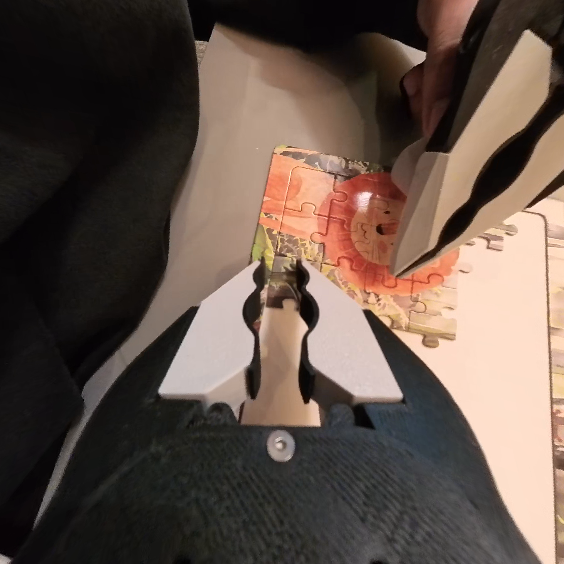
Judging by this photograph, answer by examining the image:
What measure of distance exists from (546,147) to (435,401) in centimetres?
12.1

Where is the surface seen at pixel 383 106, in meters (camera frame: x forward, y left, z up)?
(0.185, -0.080, 0.137)

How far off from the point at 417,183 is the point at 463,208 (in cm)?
2.9

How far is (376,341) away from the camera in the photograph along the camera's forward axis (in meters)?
0.080

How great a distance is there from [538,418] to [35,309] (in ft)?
0.918

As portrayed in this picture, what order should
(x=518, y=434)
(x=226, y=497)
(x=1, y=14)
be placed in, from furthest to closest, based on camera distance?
(x=518, y=434)
(x=1, y=14)
(x=226, y=497)

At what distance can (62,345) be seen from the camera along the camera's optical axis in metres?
0.119

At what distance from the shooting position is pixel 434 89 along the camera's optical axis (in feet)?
0.359

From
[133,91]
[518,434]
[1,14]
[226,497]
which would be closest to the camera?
[226,497]

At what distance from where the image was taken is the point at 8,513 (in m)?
0.122

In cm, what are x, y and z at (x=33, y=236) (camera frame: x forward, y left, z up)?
(10.1, 10.6, 1.9)

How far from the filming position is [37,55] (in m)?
0.075

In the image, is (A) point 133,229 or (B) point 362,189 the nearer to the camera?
(A) point 133,229

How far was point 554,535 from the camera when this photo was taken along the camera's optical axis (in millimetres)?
134

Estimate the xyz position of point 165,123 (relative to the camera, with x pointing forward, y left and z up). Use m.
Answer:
(0.139, 0.069, 0.093)

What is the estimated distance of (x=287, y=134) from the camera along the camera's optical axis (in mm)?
177

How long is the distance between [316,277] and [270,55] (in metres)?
0.197

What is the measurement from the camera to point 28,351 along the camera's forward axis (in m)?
0.101

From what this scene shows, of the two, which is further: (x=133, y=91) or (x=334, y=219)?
(x=334, y=219)

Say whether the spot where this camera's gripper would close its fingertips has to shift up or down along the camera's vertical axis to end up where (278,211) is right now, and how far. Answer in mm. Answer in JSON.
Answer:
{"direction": "up", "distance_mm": 35}

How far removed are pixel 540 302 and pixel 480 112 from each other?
14.3cm

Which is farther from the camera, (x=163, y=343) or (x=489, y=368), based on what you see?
(x=489, y=368)

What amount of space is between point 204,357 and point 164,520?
38 millimetres

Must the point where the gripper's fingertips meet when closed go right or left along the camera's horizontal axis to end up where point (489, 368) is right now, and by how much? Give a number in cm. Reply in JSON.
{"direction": "right", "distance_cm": 13.2}

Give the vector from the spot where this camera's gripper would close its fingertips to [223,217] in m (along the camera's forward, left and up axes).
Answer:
(0.011, 0.041, 0.030)

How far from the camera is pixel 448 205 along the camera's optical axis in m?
0.110

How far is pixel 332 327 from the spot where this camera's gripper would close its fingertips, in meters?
0.076
